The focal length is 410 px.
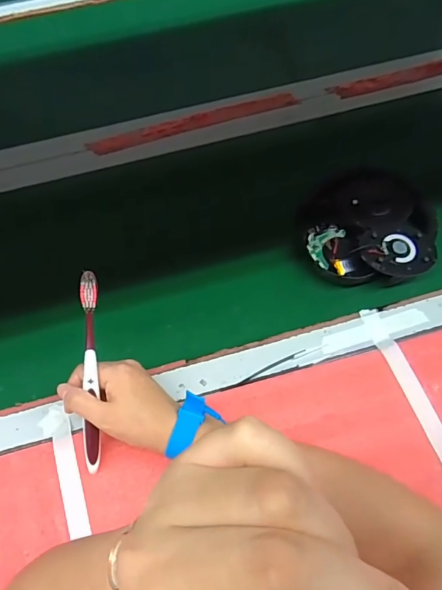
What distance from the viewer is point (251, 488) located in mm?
101

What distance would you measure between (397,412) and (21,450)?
37.5 centimetres

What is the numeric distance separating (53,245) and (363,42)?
647mm

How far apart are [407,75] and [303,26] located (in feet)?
0.660

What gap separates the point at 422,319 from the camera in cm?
47.8

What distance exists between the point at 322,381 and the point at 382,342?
83mm

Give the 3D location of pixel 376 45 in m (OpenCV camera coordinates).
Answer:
(0.235, -0.374, 0.721)

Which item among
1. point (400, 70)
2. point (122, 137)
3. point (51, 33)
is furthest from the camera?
point (51, 33)

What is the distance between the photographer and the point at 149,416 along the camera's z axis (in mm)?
341

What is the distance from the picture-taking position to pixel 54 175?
0.575 m

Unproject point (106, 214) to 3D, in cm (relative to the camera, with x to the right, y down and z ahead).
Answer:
(-24.4, -16.1, 88.9)

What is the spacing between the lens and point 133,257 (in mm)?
912

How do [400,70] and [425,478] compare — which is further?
[400,70]

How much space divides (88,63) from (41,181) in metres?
0.370

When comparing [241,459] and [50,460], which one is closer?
[241,459]

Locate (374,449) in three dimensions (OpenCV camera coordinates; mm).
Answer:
(147, 151, 393)

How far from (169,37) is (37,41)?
234 mm

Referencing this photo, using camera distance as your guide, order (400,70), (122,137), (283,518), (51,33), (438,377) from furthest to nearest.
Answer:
(51,33) → (400,70) → (122,137) → (438,377) → (283,518)

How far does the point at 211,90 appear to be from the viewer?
85.4cm

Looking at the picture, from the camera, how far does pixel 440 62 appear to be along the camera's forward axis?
70.3 centimetres

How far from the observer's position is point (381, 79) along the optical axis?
657 millimetres

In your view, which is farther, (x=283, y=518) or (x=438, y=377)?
(x=438, y=377)

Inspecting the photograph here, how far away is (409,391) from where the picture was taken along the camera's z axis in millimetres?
422
